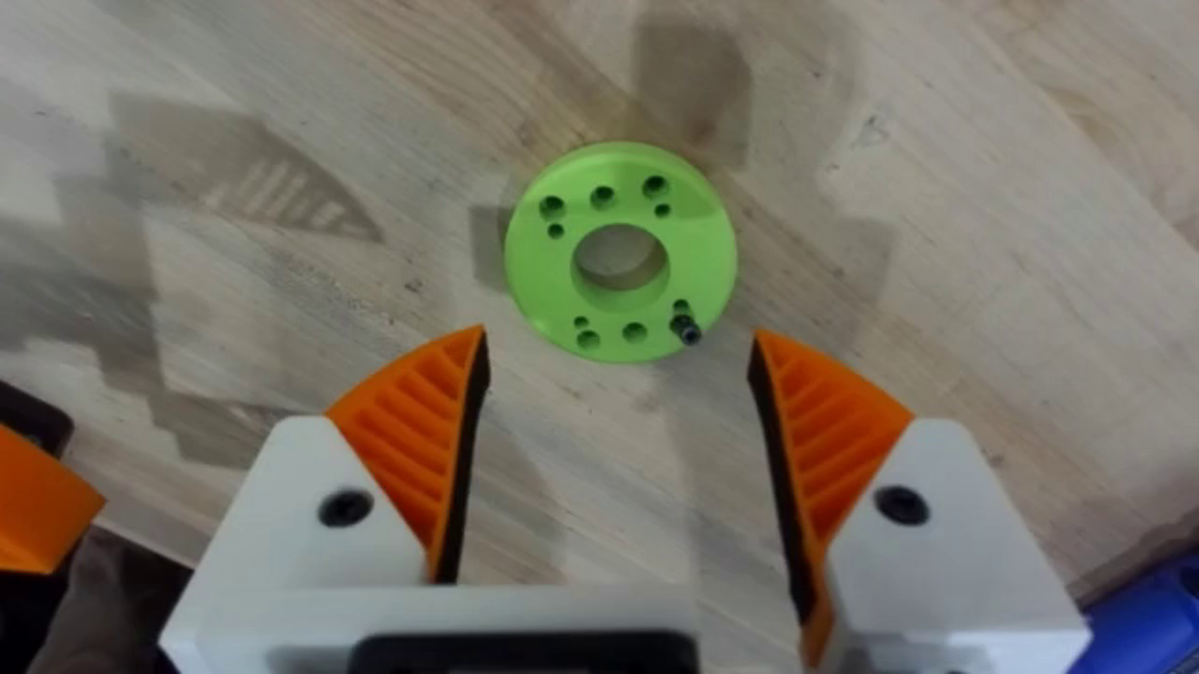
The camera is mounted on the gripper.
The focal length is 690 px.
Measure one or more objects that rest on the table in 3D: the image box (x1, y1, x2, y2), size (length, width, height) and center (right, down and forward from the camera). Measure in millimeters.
green round disc: [504, 142, 736, 363]; [85, 84, 20]; [8, -34, 263] mm

